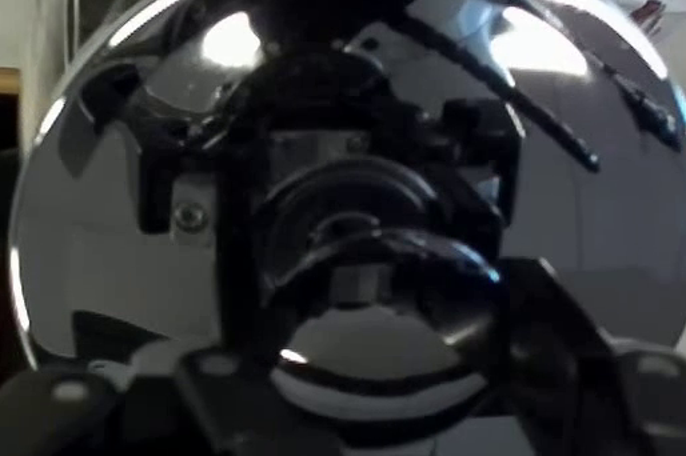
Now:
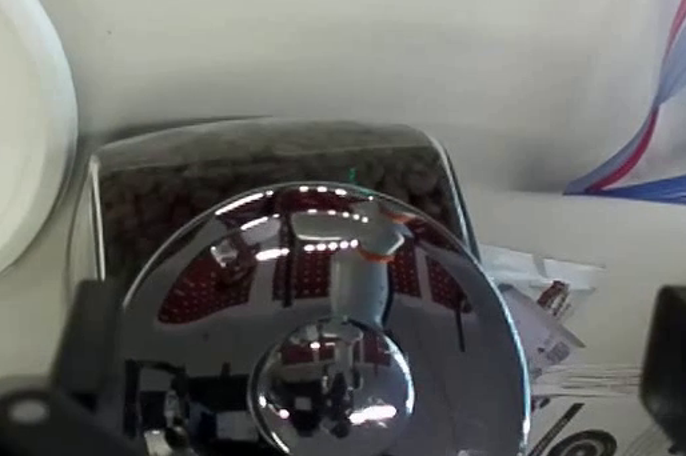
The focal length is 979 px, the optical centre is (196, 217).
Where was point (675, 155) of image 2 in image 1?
out of view
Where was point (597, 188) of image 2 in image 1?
out of view
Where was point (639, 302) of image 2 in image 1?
out of view
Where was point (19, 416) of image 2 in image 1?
on the gripper
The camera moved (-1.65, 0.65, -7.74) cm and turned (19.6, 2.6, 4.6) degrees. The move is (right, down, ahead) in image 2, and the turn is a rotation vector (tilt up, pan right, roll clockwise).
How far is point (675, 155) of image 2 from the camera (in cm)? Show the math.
Match in image 1: out of view, so can't triangulate
Estimated depth ~ 44.5 cm
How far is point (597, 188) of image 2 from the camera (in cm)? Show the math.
Match in image 1: out of view, so can't triangulate
Estimated depth ~ 42.1 cm
